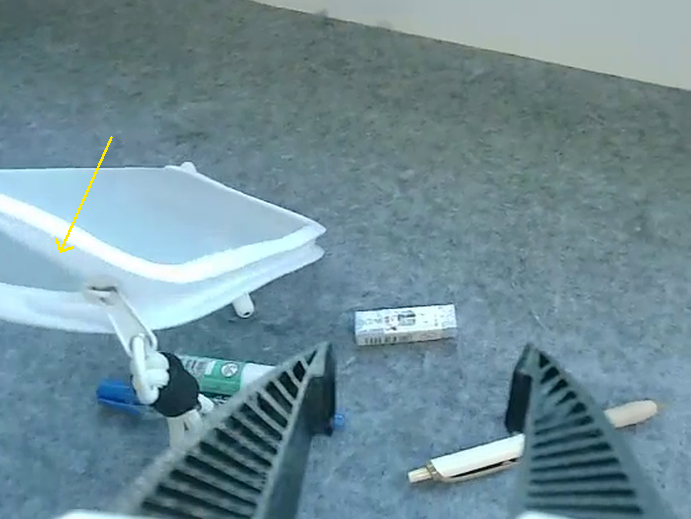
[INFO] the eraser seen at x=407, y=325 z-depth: 32 cm.
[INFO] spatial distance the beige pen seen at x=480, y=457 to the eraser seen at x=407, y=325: 8 cm.
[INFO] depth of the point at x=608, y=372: 32 cm.
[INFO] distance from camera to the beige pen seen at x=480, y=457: 29 cm.
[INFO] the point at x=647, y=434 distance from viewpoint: 29 cm.
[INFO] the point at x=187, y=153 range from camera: 44 cm.
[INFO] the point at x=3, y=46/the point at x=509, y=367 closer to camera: The point at x=509, y=367.
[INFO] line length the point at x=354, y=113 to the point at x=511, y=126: 13 cm.
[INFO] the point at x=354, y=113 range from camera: 45 cm.
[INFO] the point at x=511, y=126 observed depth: 43 cm.
